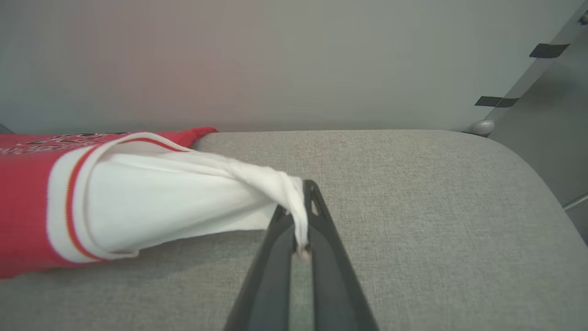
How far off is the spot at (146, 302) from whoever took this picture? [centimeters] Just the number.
14.5
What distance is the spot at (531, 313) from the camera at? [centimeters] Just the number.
15.1
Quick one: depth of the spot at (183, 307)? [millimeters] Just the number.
144
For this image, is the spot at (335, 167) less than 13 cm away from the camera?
no
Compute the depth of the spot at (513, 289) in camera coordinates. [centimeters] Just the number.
16.0
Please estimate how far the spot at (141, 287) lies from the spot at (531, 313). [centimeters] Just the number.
27.7
